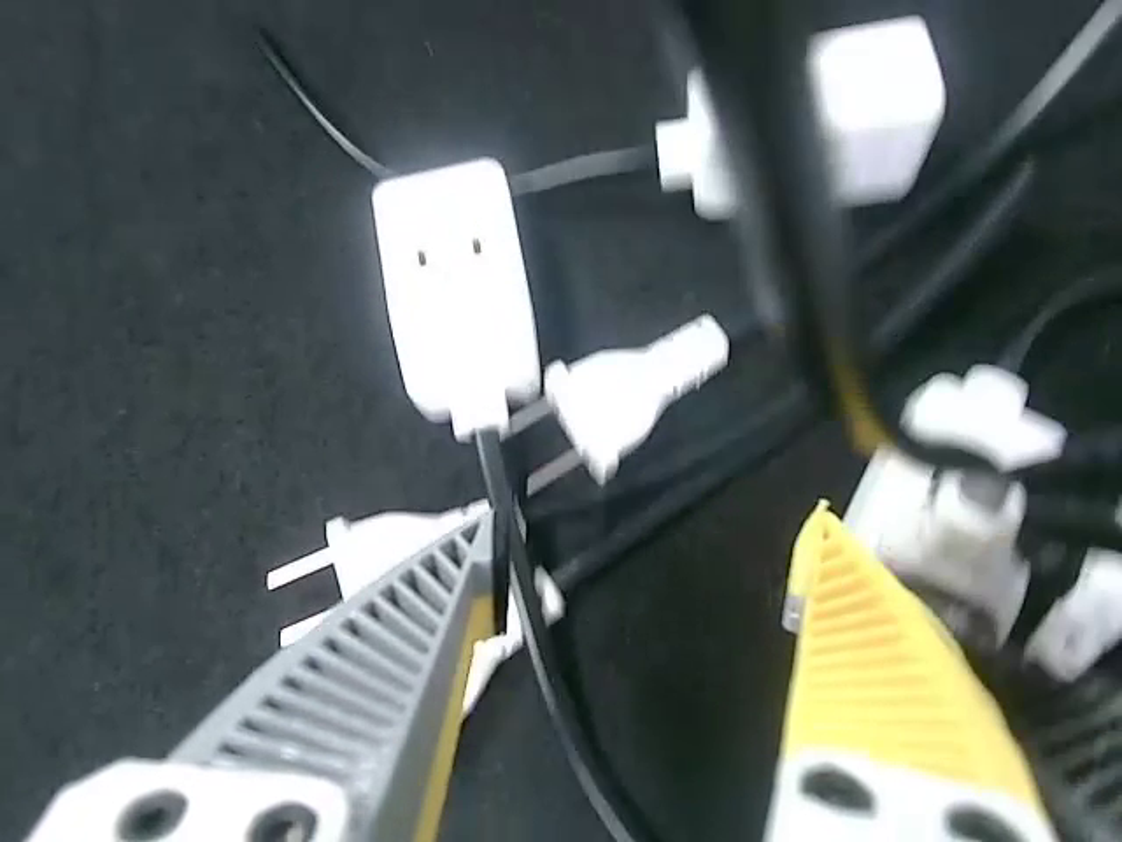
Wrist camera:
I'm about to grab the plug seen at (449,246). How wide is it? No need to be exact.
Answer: 3 centimeters
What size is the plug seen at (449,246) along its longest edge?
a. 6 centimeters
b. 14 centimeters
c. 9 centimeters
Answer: a.
